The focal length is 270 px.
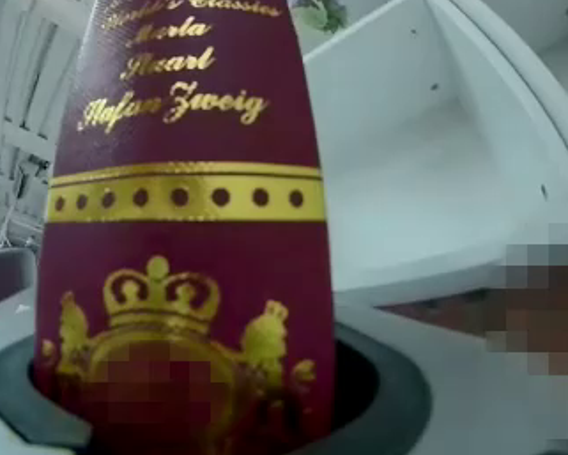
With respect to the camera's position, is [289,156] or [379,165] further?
[379,165]

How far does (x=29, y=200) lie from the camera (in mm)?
2968

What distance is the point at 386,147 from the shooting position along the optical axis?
1.676 ft

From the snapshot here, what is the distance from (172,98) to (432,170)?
0.492 metres

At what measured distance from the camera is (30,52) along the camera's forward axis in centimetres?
117.9

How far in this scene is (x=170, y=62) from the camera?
0.053 meters

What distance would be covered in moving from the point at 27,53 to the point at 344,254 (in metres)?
2.622

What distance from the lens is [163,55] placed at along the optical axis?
53 mm

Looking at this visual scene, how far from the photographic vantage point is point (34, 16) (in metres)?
0.932

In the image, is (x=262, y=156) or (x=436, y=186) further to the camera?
(x=436, y=186)

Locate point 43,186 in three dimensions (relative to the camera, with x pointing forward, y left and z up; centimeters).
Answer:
(265.5, 324.0, 42.1)

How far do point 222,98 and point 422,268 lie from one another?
0.710 feet

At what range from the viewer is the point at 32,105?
67.31 inches

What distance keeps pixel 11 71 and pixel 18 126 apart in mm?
982

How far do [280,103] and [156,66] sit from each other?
0.033 metres

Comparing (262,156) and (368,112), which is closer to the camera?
(262,156)

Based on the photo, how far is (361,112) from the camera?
456 mm

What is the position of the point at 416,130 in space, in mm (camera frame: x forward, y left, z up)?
(480, -253, 166)

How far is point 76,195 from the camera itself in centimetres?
5.1

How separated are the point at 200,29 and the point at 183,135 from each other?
0.032m

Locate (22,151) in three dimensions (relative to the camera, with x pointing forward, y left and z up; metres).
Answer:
(2.279, 3.360, 0.863)
